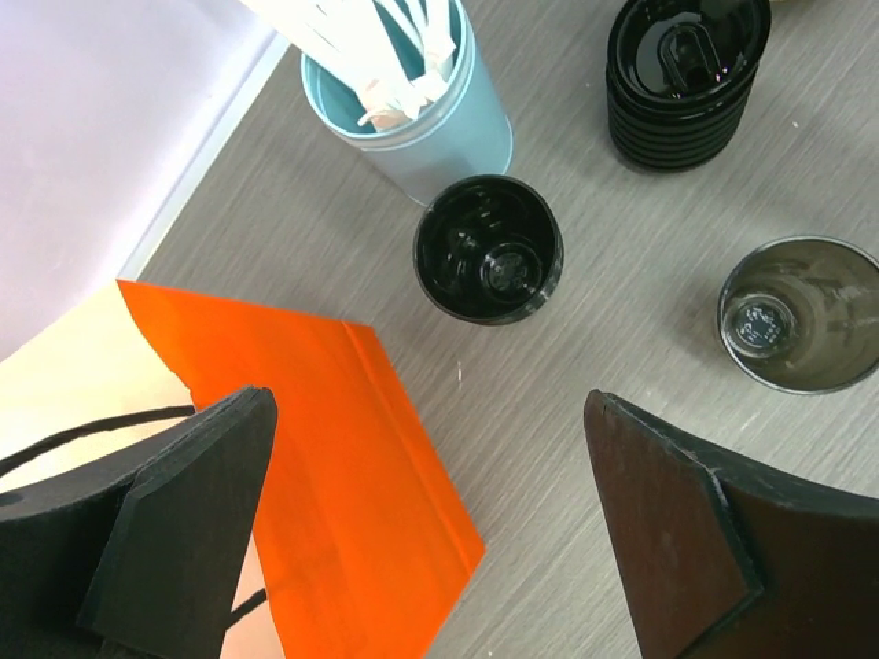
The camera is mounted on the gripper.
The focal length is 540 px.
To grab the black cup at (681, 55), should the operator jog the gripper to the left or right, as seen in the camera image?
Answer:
right
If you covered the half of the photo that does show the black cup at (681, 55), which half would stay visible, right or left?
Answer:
left
